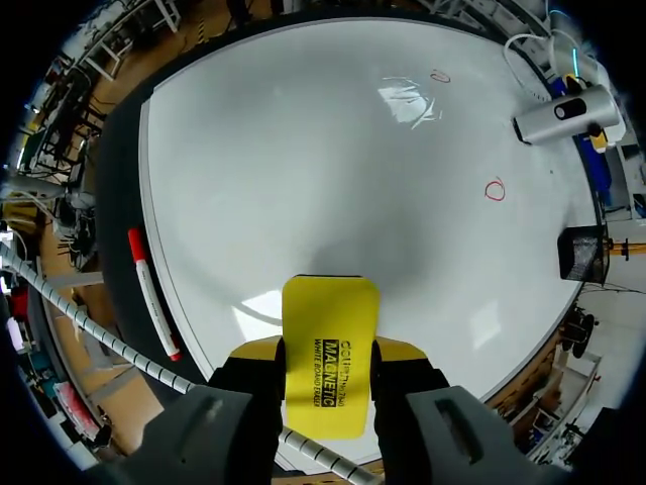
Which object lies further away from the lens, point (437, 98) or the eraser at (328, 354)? Point (437, 98)
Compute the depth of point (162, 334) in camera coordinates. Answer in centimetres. 15.6 cm
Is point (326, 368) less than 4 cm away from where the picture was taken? No
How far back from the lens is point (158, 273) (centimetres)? 16.2 cm
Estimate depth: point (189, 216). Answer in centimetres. 16.4 cm
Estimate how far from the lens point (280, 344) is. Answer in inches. 3.8 in
